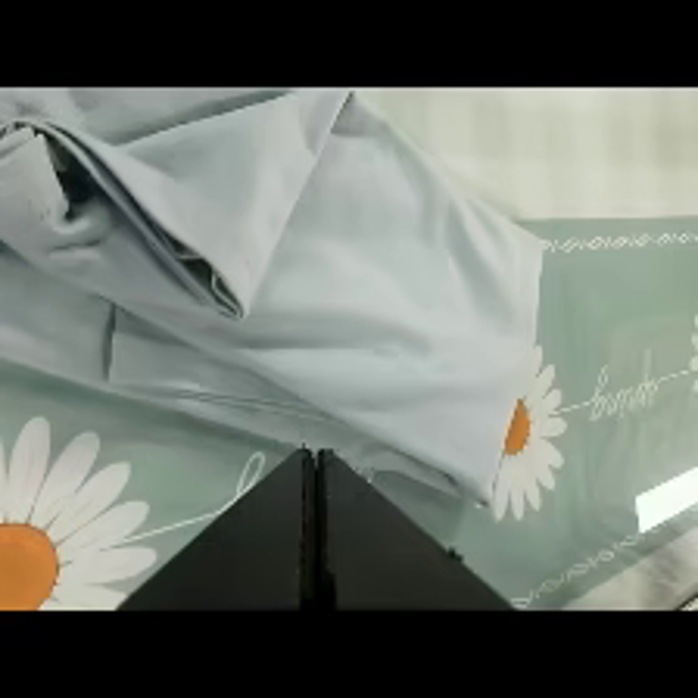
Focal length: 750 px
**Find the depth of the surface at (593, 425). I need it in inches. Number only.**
21.4

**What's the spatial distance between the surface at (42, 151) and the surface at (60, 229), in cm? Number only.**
3.1

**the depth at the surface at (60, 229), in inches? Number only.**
11.9

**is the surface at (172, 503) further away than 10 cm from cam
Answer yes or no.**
Yes

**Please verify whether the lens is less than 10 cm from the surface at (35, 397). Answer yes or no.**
No

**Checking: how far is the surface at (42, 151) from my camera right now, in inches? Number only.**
11.8

